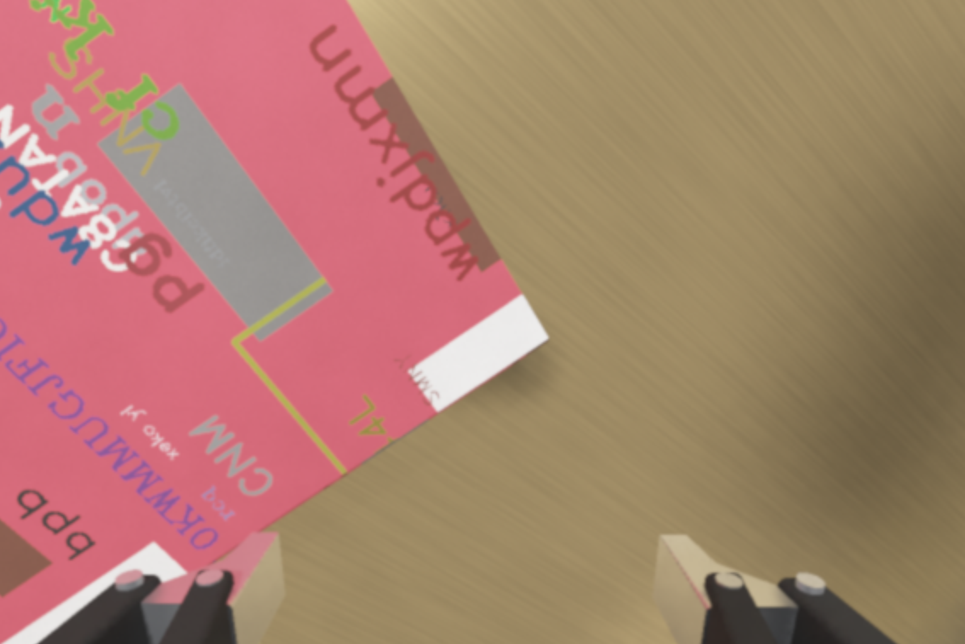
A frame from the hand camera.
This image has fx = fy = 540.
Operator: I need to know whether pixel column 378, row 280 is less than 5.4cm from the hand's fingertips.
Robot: No
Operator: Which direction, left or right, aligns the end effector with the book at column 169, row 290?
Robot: left
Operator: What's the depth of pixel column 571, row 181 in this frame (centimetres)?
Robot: 16.6
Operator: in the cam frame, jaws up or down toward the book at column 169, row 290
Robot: up
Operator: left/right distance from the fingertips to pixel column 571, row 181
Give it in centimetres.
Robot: 3.1 right
